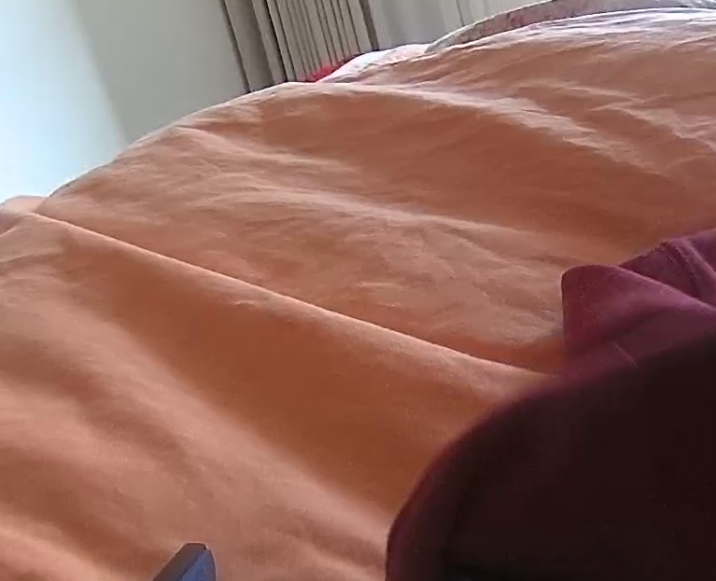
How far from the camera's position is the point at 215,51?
245.7cm

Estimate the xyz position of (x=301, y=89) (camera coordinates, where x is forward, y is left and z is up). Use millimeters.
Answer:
(394, 32, 117)

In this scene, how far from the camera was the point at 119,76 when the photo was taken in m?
1.978

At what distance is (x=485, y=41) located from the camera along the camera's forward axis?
0.409 m

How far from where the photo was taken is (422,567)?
11.6 cm

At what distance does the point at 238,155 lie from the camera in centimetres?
34.6

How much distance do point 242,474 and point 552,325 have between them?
113mm

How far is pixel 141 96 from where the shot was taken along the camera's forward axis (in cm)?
208.2

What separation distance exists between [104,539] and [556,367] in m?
0.142

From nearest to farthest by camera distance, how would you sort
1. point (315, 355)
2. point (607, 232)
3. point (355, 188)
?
1. point (315, 355)
2. point (607, 232)
3. point (355, 188)

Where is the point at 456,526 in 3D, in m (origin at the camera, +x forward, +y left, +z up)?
(0.113, -0.017, -0.040)

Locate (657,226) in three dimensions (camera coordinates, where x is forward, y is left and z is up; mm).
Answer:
(259, -118, 28)

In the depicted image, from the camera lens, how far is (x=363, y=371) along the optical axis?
213mm

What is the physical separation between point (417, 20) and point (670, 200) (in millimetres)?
2306

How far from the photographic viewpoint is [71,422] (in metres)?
0.194

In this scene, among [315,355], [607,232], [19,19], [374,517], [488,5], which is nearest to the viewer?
[374,517]

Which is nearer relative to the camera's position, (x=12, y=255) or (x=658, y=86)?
(x=12, y=255)

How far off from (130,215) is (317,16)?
233.5 cm

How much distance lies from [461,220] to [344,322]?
0.270ft

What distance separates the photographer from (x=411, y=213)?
0.290 m

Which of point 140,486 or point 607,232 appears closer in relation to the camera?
point 140,486

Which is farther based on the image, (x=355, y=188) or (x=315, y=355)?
(x=355, y=188)

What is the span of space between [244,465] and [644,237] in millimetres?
175
